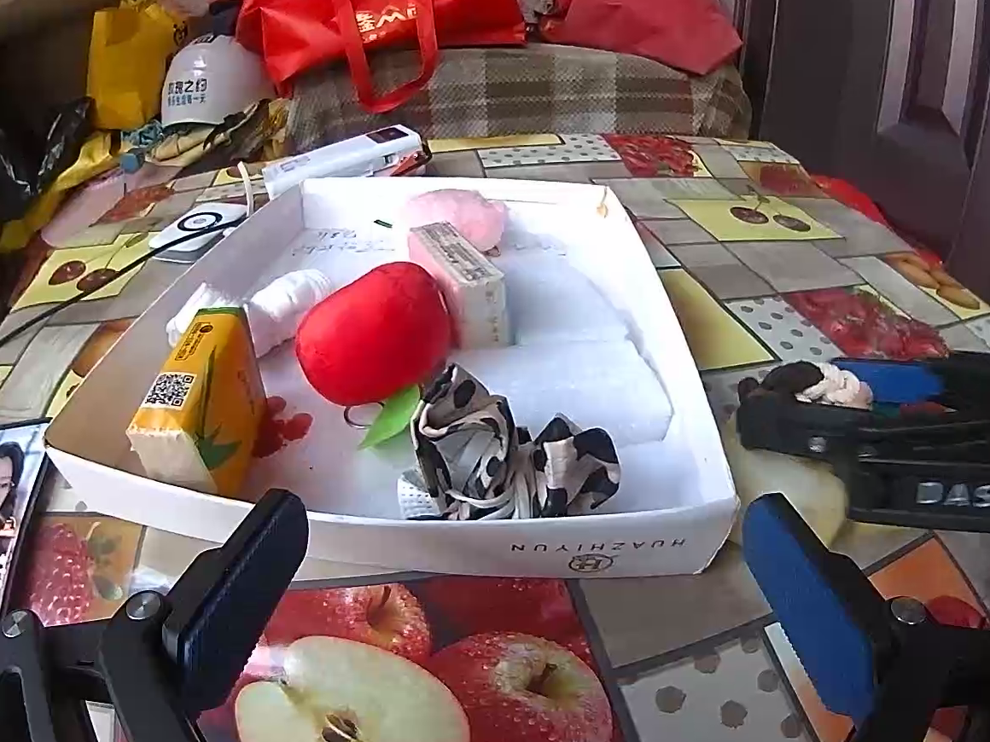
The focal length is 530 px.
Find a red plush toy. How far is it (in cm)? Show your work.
Pixel: (376, 338)
Edges: (304, 372), (443, 303)
Apparent size = sqrt((443 - 304)**2 + (372 - 303)**2) = 155 px
Real size ~ 6.1 cm
Depth = focal length * real size / apparent size = 530 * 6.1 / 155 = 20.9 cm
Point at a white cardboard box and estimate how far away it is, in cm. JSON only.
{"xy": [670, 514], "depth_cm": 13.7}
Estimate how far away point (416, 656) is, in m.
0.137
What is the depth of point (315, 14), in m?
0.569
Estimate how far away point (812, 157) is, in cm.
83.1
